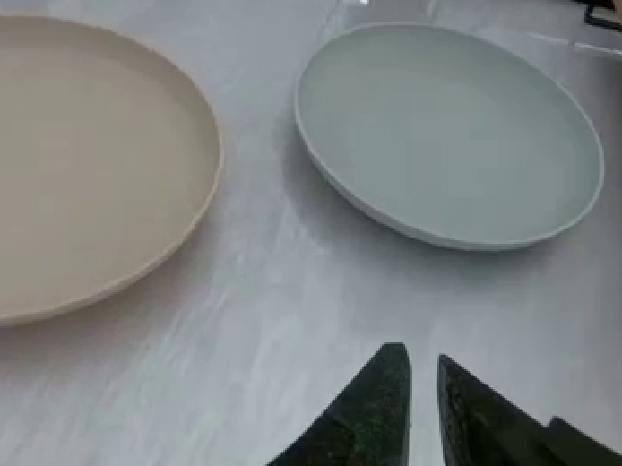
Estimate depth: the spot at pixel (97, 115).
13.0 inches

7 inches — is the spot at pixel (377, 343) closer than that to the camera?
no

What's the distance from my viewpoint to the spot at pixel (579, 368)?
10.9 inches

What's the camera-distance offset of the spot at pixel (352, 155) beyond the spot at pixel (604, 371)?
2.6 inches

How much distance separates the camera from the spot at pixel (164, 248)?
10.7 inches

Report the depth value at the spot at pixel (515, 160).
14.1 inches

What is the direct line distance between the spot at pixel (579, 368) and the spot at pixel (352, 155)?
6.7 inches

